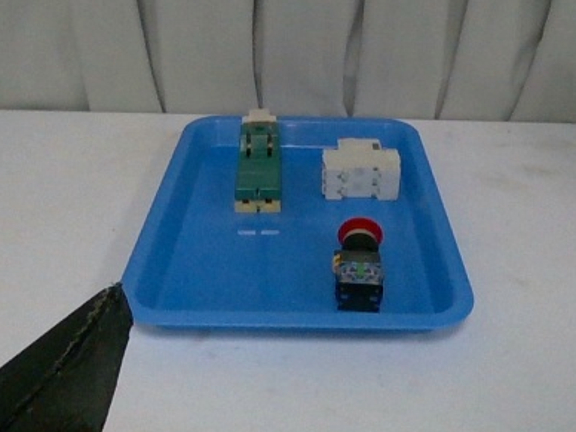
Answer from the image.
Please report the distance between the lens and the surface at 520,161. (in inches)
approx. 26.6 in
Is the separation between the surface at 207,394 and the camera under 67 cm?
yep
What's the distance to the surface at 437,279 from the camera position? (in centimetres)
approx. 48.0 cm
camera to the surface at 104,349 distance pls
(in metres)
approx. 0.093 m
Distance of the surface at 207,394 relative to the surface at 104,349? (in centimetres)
approx. 33.8 cm
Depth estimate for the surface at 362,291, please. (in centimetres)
approx. 45.4 cm
